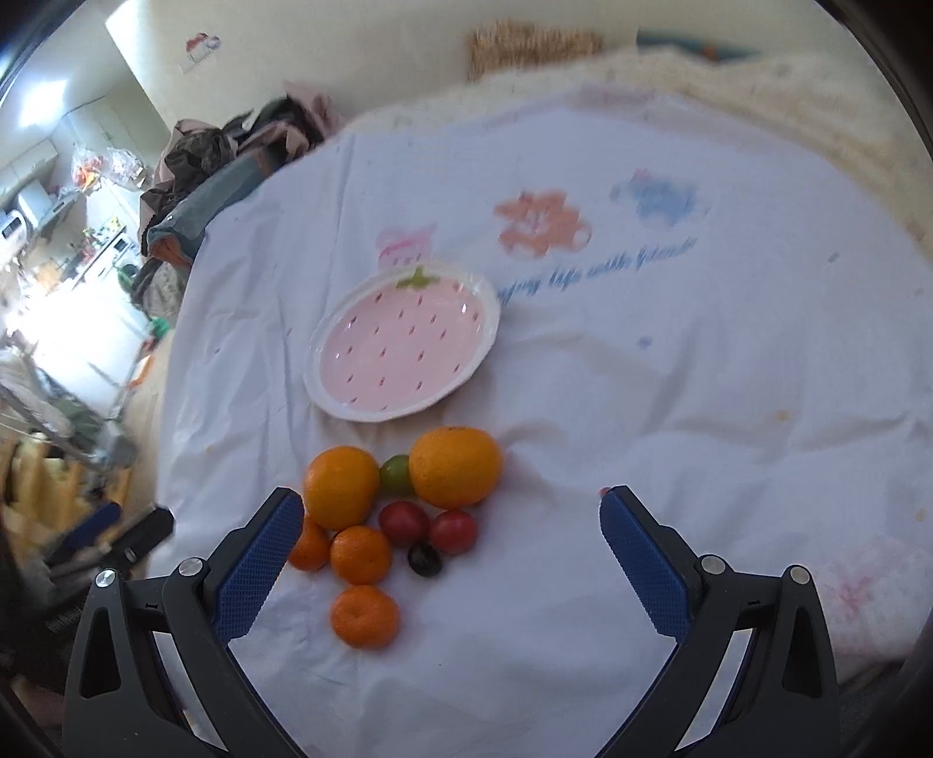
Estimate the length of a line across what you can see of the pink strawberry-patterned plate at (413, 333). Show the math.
Actual span ~ 20.2 cm
Edges: (314, 402), (487, 281)
Span in pixels = sqrt((487 - 314)**2 + (402 - 281)**2) = 211 px
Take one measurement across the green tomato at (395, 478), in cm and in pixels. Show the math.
Actual span ~ 3.0 cm
Edges: (392, 456), (398, 496)
Span in pixels = sqrt((398 - 392)**2 + (496 - 456)**2) = 40 px
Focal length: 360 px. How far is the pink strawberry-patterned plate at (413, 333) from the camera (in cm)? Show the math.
Distance from the camera = focal length * actual span / span in pixels = 360 * 20.2 / 211 = 34.5 cm
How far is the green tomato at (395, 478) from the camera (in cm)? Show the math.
Distance from the camera = focal length * actual span / span in pixels = 360 * 3.0 / 40 = 27.0 cm
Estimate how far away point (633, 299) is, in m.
0.287
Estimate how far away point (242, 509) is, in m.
0.277
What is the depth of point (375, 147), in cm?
65.1
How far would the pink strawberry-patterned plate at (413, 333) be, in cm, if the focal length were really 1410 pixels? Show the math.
Distance from the camera = focal length * actual span / span in pixels = 1410 * 20.2 / 211 = 135.0 cm
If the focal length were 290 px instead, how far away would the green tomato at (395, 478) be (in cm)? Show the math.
Distance from the camera = focal length * actual span / span in pixels = 290 * 3.0 / 40 = 21.8 cm
